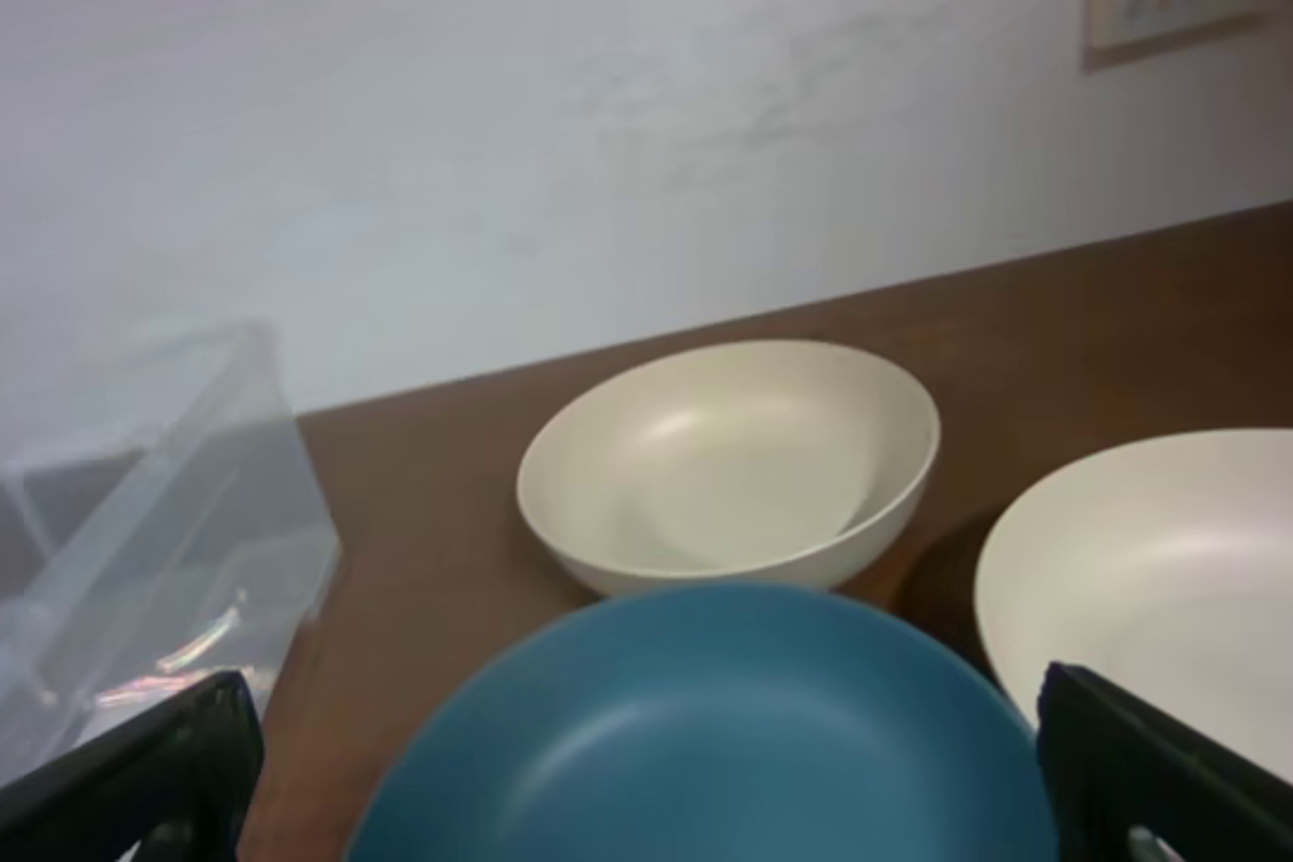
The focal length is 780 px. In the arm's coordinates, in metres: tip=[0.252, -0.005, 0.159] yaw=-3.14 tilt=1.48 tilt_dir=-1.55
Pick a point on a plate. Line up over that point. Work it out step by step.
Plate: pixel (709, 729)
Going straight down, the gripper lands: below the image
Offset right in the image ≈ -0.007 m
Offset up in the image ≈ 0.124 m
Image right, in the arm's axes = (cos(yaw), sin(yaw)) = (cos(-3.14), sin(-3.14)) = (-1.000, -0.002)
Image up, in the arm's axes = (-sin(yaw), cos(yaw)) = (0.002, -1.000)
Move = offset right · image right + offset up · image up = -0.007 · (-1.000, -0.002) + 0.124 · (0.002, -1.000) = (0.007, -0.124) m
Goal = tip + move = (0.252, -0.005) + (0.007, -0.124) = (0.259, -0.129) m
Length of the move = √(0.007² + (-0.124)²) = 0.124 m
Lined up to begin with (within 0.02 m)? 0.124 ≥ 0.02, so no
